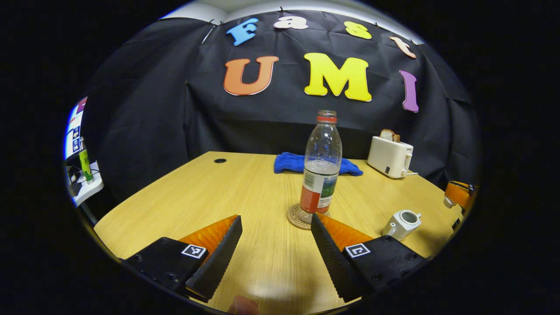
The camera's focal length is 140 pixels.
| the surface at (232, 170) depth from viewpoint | 454 mm |
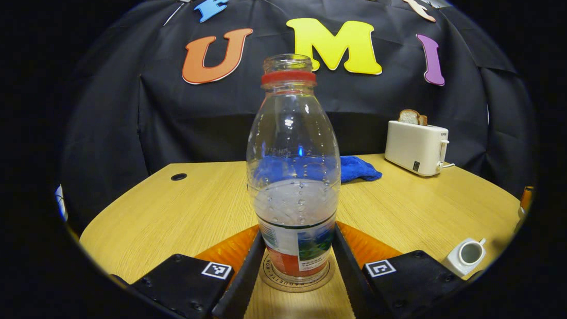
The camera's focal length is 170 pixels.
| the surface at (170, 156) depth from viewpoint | 581 mm |
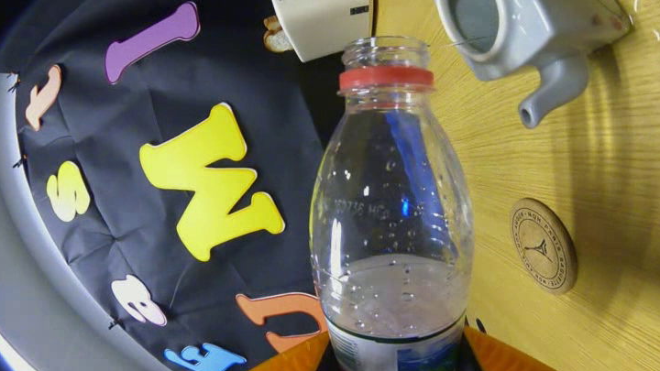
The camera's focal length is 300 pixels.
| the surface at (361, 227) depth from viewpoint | 80 mm |
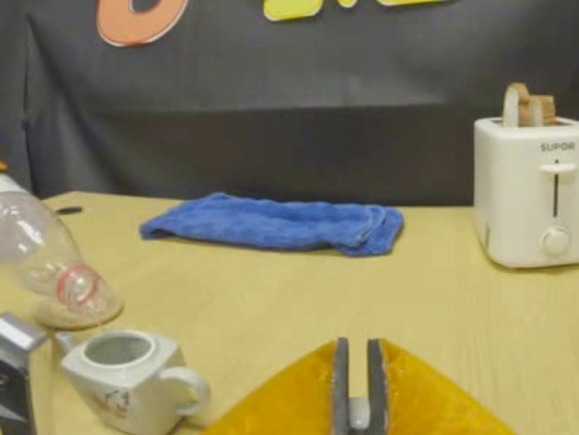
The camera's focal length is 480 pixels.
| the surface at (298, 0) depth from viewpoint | 699 mm |
